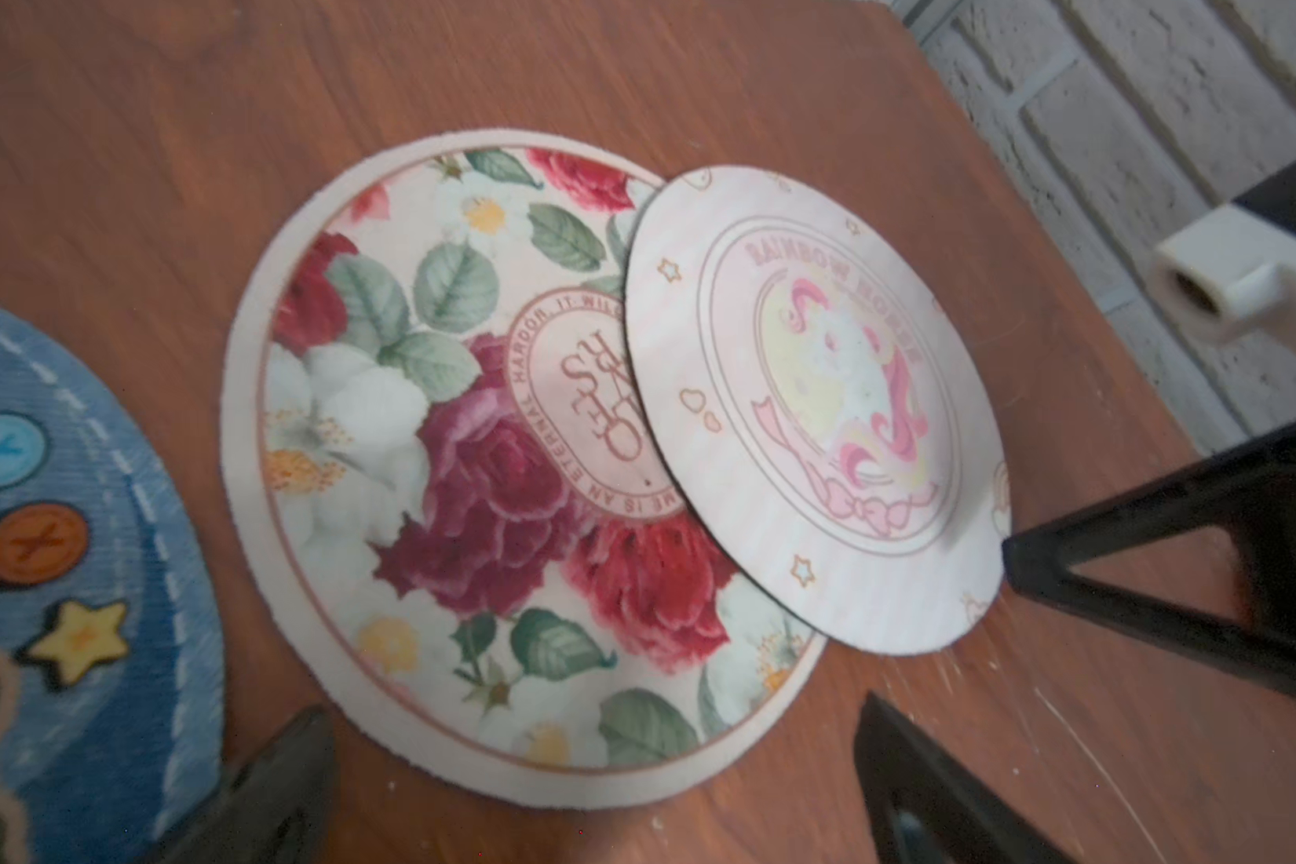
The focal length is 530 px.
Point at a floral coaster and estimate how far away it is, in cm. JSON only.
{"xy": [509, 602], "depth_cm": 12.1}
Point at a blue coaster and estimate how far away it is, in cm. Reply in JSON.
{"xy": [42, 641], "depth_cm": 8.7}
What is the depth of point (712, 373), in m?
0.17
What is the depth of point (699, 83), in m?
0.23
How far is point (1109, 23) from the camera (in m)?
0.35
